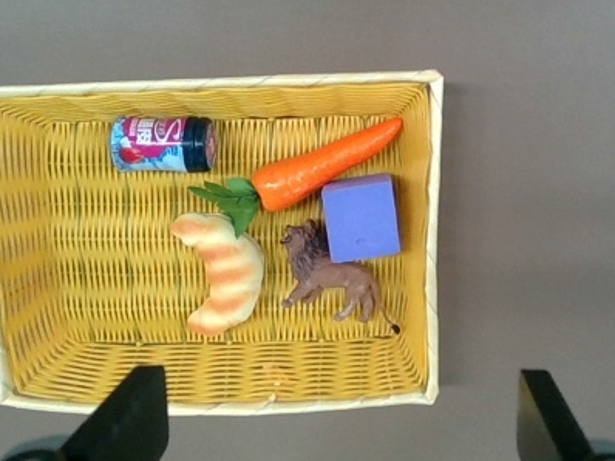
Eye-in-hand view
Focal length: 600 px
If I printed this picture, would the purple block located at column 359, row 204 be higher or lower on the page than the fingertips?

The purple block located at column 359, row 204 is higher in the picture.

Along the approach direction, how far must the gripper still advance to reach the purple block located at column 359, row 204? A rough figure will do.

0.34 m in the pointing direction.

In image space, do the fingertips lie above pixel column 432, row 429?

Yes.

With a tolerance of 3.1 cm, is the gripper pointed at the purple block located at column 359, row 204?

yes

